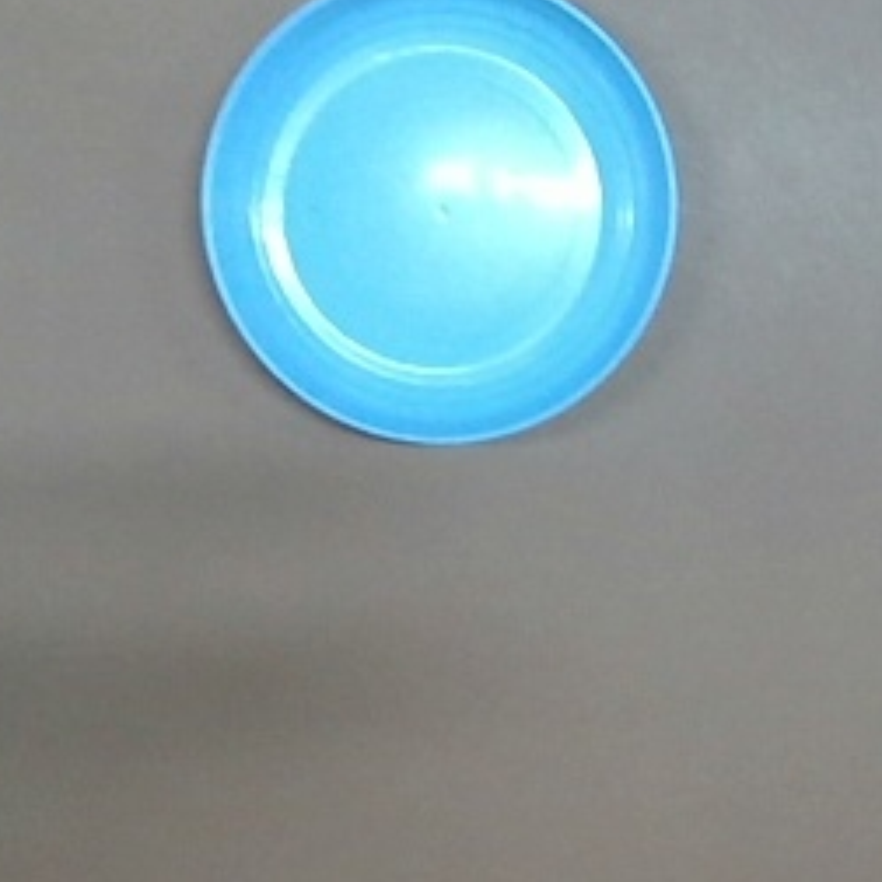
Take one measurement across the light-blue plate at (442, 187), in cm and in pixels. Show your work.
True size ≈ 19.7 cm
Opposite edges: (204, 204), (677, 204)
Size in the image = 677 - 204 = 473 px
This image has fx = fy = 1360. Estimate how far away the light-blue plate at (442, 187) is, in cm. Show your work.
Depth = focal length * true size / size in the image = 1360 * 19.7 / 473 = 56.6 cm
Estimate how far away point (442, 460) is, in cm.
59.7
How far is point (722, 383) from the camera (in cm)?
59.7
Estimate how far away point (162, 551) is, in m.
0.60
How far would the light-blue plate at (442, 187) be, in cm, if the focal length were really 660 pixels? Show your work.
Depth = focal length * true size / size in the image = 660 * 19.7 / 473 = 27.5 cm
